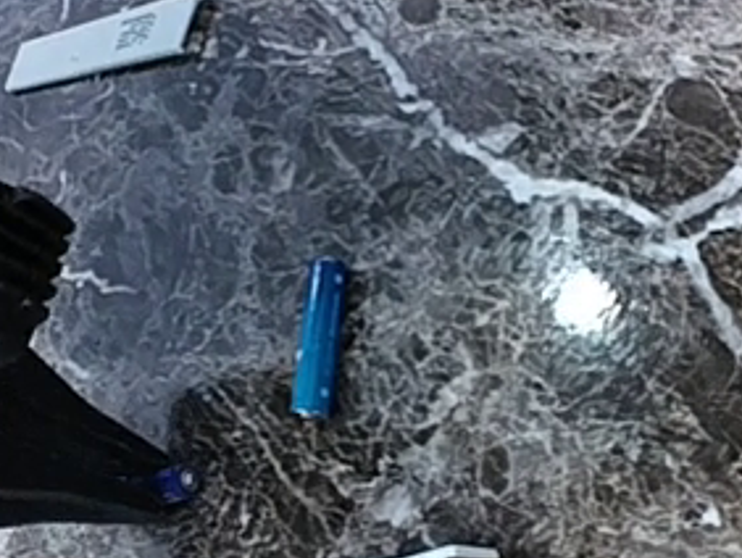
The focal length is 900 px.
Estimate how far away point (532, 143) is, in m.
0.221
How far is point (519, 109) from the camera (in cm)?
22.7
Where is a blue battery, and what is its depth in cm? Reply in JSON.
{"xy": [324, 280], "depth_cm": 24.0}
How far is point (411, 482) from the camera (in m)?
0.212
